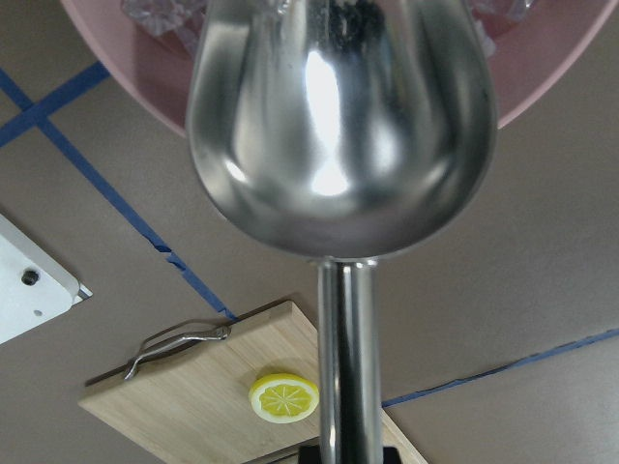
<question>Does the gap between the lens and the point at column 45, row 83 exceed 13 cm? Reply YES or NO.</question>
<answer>YES</answer>
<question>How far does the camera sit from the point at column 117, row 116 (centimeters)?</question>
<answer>27.6 cm</answer>
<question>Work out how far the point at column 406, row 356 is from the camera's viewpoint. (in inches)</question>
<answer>16.4 in</answer>
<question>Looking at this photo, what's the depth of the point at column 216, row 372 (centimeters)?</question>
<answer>39.9 cm</answer>
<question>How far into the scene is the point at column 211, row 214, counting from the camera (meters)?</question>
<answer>0.320 m</answer>
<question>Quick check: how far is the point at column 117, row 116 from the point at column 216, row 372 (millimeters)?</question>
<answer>235 mm</answer>
